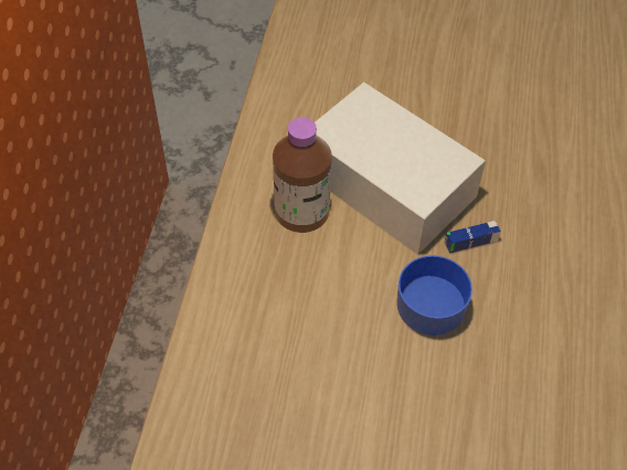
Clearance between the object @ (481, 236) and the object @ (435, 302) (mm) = 34
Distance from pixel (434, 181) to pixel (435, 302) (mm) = 134
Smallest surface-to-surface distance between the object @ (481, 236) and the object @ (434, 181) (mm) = 11
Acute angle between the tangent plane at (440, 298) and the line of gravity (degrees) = 90
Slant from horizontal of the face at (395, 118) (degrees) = 0
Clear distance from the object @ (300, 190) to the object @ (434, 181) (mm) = 11
